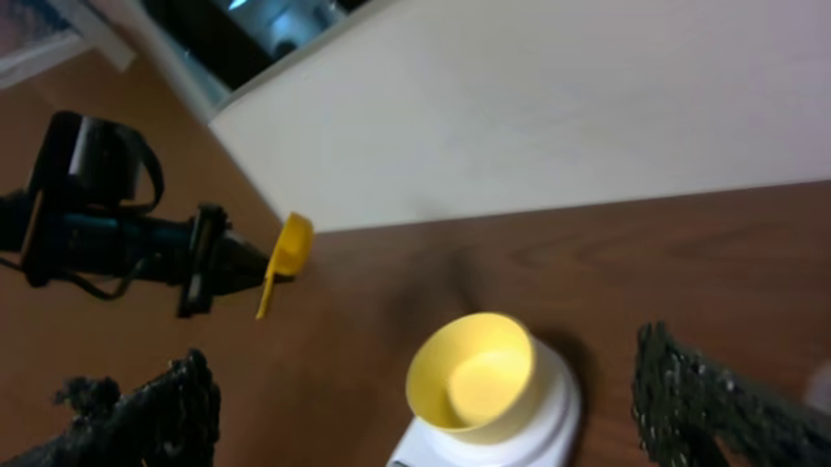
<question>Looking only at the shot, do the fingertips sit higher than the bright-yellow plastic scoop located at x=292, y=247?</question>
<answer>no</answer>
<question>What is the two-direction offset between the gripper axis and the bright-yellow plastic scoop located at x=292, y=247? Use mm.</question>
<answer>left by 119 mm, down by 115 mm</answer>
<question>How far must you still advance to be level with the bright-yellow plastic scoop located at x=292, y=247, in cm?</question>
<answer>29.8 cm</answer>
